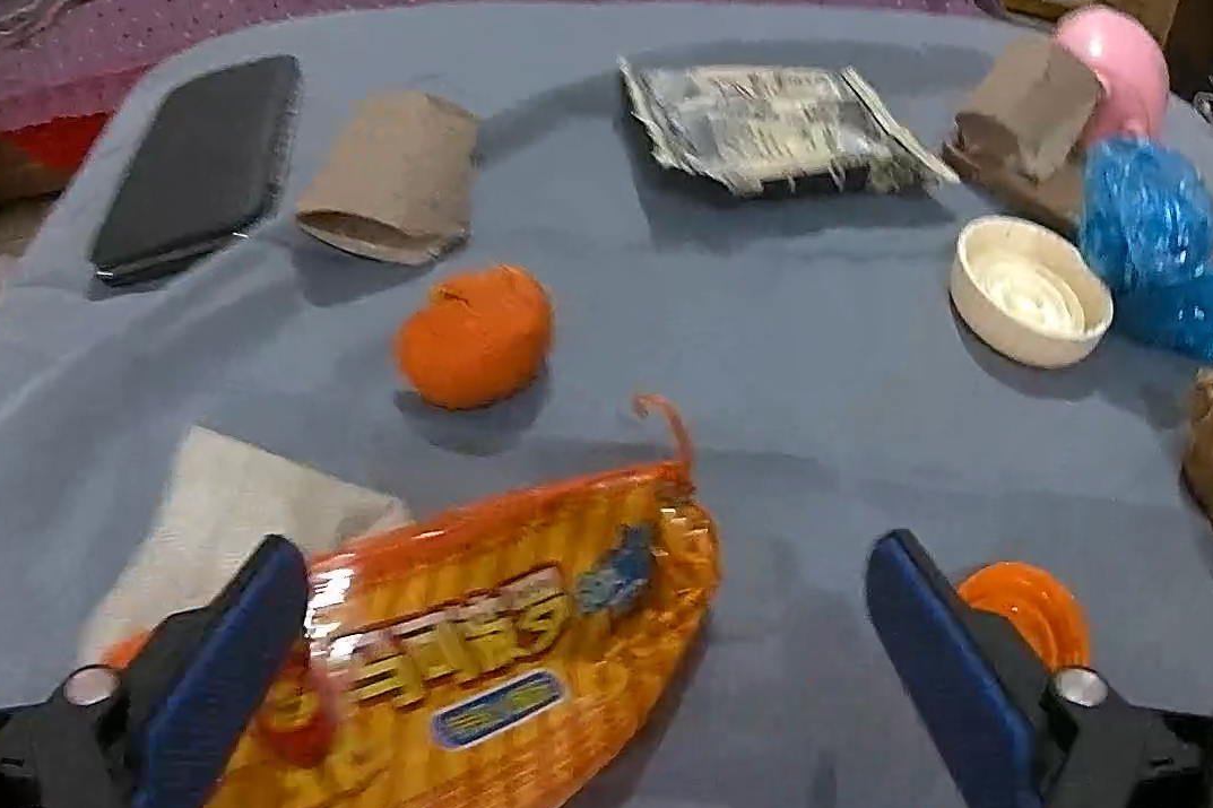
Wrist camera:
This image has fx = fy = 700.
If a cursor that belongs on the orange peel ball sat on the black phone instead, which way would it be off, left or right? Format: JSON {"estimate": "left"}
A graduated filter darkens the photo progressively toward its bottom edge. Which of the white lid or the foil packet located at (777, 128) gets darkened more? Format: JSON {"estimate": "the white lid"}
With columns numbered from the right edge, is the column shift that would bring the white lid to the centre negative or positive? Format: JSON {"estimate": "positive"}
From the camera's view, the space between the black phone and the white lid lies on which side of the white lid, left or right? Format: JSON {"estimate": "left"}
